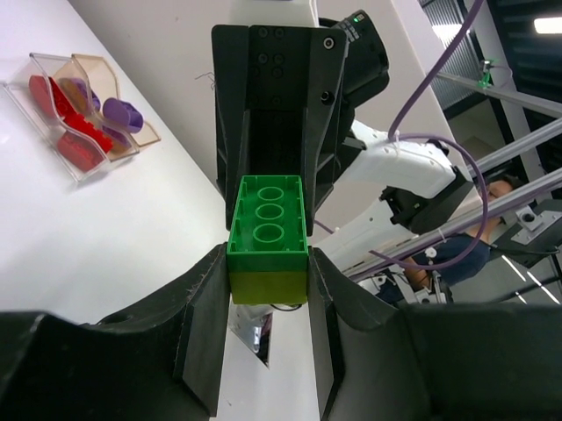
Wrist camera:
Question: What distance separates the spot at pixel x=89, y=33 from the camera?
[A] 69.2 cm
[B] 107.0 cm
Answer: A

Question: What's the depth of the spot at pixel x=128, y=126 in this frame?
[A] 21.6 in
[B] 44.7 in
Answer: A

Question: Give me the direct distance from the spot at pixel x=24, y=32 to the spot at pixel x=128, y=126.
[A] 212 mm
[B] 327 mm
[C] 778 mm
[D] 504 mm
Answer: A

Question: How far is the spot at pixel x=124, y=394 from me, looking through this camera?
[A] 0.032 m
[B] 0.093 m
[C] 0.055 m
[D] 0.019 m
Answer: C

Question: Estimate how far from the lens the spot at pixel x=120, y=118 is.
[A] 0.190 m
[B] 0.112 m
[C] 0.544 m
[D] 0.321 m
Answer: C

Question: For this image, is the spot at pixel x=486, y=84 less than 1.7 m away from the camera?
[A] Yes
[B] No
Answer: B

